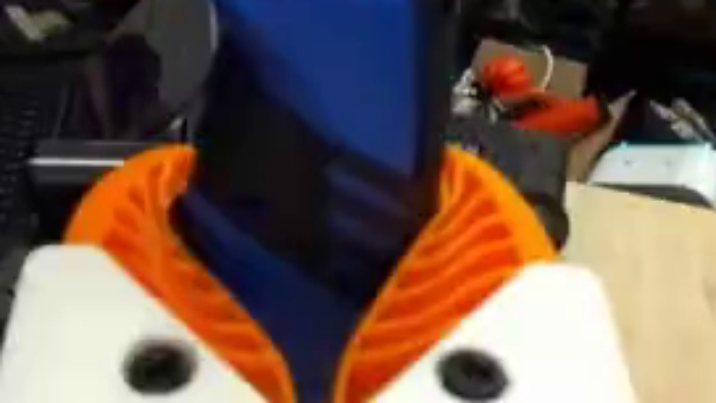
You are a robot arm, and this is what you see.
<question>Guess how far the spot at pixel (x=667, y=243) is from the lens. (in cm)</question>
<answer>approximately 83.9 cm</answer>
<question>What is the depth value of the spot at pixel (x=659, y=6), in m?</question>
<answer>approximately 2.515 m</answer>
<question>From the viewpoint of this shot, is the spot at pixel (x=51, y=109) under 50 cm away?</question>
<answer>no</answer>
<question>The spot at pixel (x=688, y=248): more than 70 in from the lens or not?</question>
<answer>no</answer>
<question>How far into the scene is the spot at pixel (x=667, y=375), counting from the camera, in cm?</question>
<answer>approximately 69.8 cm</answer>
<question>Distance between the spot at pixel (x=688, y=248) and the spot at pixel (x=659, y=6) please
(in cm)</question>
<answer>approximately 183.6 cm</answer>
